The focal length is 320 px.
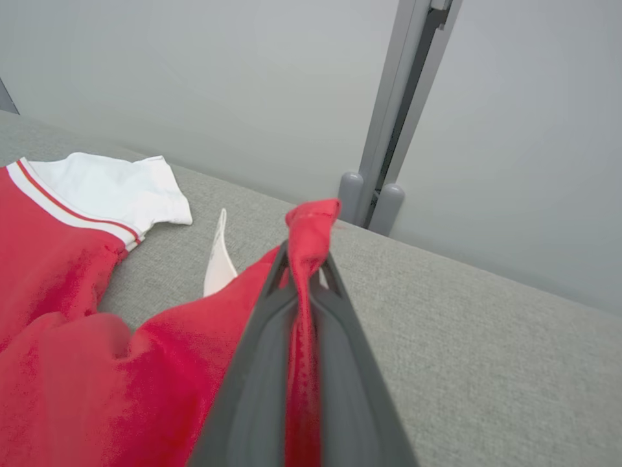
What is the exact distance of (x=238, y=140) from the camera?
0.580m

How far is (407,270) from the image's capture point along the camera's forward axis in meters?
0.248

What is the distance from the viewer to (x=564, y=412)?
0.573 feet

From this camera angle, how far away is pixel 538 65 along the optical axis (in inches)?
13.68

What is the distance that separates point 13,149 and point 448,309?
0.425 metres

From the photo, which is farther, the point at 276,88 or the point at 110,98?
the point at 110,98

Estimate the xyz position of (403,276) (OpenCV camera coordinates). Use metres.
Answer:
(0.069, 0.032, 0.239)

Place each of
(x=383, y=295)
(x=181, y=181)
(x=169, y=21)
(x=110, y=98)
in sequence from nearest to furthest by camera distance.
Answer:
1. (x=383, y=295)
2. (x=181, y=181)
3. (x=169, y=21)
4. (x=110, y=98)

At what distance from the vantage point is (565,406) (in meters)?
0.178

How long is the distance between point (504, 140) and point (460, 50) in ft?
0.419

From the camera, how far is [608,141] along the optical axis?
0.364 m

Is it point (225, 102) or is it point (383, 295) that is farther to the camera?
point (225, 102)

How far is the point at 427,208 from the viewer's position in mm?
520

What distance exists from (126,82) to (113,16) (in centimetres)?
11.3

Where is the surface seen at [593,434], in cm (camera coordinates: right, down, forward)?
(15.4, 11.0, 16.8)

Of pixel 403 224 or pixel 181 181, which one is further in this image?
pixel 403 224

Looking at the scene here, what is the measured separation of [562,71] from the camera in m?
0.342

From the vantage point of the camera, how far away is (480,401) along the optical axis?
173 mm

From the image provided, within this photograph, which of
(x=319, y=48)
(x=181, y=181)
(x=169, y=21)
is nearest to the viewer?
(x=181, y=181)

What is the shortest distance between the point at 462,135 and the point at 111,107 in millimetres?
680

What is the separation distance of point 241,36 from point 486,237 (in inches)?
19.09

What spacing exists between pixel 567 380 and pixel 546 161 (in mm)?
319

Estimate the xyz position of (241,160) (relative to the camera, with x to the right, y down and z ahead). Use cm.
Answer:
(-13.3, -14.0, 60.8)
